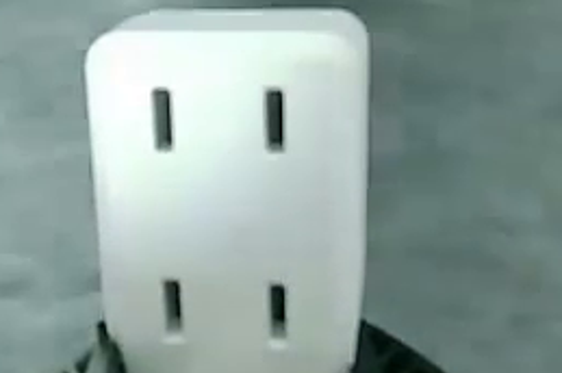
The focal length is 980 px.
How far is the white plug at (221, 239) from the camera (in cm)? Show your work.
Real span ≈ 3.0 cm
Endpoints: (98, 239), (365, 239)
Span in the image = 365 - 98 = 267 px
Depth = focal length * real span / span in the image = 980 * 3.0 / 267 = 11.0 cm
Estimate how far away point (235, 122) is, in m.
0.10
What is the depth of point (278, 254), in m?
0.11
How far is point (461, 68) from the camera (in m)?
0.15
